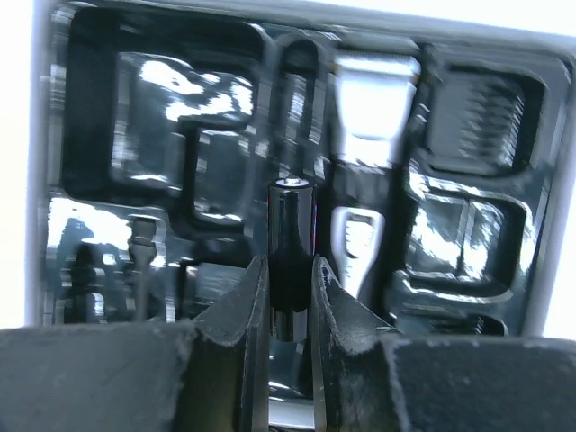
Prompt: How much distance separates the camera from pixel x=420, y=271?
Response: Roughly 18.7cm

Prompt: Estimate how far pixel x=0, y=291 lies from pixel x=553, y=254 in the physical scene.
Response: Roughly 27.6cm

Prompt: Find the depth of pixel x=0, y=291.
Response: Roughly 17.5cm

